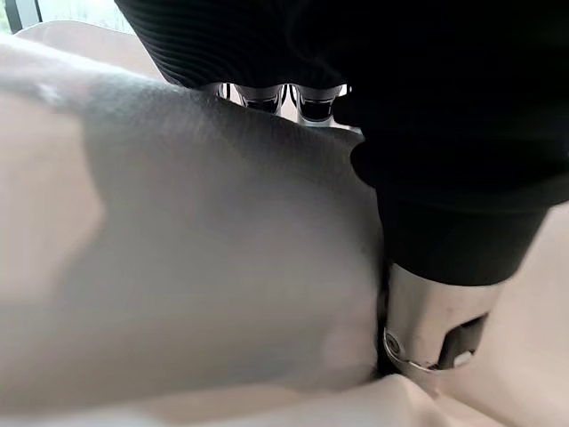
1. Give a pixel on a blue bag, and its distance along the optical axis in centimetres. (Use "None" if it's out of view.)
None
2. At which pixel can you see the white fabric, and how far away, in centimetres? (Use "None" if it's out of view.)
(196, 250), 8.3 cm
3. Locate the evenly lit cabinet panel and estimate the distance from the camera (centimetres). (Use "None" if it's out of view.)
None
